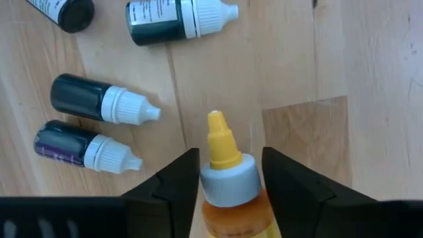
Question: fingertips—the yellow nozzle at column 223, row 145 distance? Round it.
Answer: 2 centimetres.

